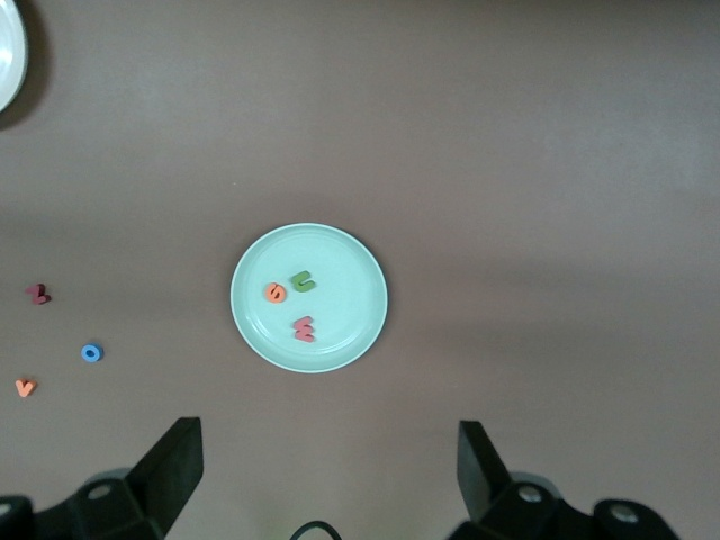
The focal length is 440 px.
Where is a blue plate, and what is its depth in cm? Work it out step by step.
Location: (345, 303)
Edge pixels: (231, 298), (387, 298)
Size in the image = 387 − 231 = 156 px
True size ≈ 19.8 cm
Depth = focal length × true size ÷ size in the image = 440 × 19.8 ÷ 156 = 55.8 cm
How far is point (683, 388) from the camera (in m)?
0.61
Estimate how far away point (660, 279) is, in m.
0.57
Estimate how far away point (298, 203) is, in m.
0.55
